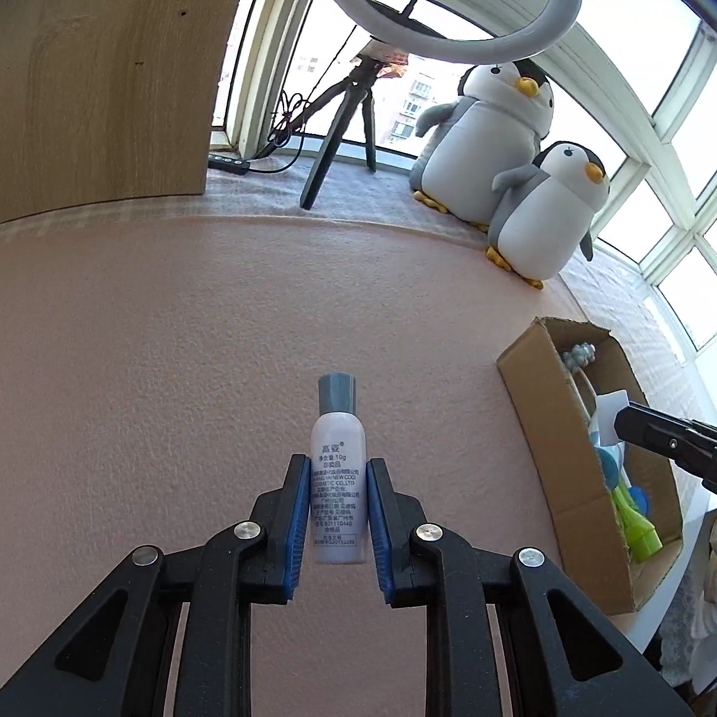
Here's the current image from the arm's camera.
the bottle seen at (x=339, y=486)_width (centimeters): 2
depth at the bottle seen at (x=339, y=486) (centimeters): 11
